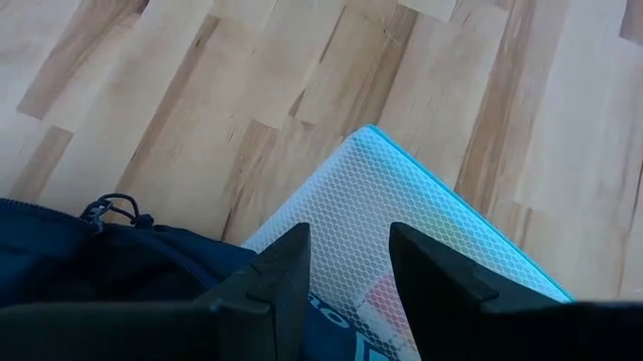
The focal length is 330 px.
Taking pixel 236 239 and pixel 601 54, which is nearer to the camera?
pixel 236 239

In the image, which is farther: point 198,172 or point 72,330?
point 198,172

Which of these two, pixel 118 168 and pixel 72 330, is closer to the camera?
pixel 72 330

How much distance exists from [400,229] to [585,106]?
0.252 m

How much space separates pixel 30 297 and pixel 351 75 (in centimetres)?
24.6

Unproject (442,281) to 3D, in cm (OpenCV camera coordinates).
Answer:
(2.6, 2.1, 7.1)

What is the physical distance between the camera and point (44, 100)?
0.229 meters

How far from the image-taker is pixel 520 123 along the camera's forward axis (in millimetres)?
248

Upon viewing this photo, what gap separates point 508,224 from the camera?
23.4 cm

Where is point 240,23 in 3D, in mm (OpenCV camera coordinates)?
(-64, -123, 248)

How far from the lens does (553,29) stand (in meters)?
0.263

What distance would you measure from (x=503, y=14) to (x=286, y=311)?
29.8 cm

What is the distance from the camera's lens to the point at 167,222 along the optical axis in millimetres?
220

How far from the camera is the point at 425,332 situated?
82 mm

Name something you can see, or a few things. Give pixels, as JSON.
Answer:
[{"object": "pouch", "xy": [412, 191]}]

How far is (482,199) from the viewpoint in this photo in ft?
0.776

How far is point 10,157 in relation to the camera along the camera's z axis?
0.221m

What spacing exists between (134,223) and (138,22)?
151 mm
